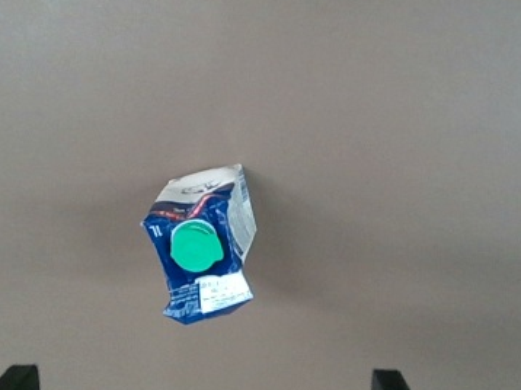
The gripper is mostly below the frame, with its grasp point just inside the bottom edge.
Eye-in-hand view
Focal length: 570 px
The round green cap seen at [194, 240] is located 203 millimetres from the end effector's fingertips.
